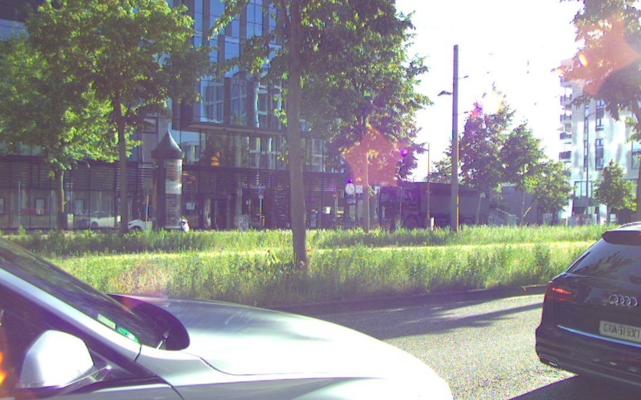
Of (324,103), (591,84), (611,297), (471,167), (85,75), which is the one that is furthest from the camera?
(471,167)

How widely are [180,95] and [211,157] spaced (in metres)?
30.4

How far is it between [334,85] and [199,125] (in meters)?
28.5

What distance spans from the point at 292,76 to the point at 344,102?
12.9m

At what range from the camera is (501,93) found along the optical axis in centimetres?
4490

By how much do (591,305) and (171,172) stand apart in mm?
26392

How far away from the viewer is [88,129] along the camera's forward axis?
87.3 ft

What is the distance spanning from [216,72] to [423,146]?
30.8m

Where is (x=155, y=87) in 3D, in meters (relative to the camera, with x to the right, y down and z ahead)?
(-5.44, -3.55, 18.82)

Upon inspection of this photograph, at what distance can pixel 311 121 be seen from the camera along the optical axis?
73.5ft

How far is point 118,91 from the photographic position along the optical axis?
56.6ft

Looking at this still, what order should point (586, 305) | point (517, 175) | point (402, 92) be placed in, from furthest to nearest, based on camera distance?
1. point (517, 175)
2. point (402, 92)
3. point (586, 305)

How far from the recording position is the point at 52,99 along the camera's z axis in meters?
17.1

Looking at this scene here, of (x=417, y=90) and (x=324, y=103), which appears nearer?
(x=324, y=103)

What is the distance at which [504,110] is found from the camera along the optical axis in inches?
1740

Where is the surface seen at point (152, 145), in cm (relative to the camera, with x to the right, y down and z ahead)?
(-854, -267, 2902)

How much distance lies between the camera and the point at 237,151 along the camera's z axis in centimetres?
4887

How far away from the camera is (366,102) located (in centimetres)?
2232

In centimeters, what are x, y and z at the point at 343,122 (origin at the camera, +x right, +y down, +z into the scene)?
(88, -301, 2357)

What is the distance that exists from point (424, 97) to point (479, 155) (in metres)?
19.8

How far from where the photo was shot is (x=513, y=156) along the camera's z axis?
95.4 feet

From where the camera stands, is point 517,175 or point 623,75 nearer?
point 623,75

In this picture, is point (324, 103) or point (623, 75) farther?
point (324, 103)
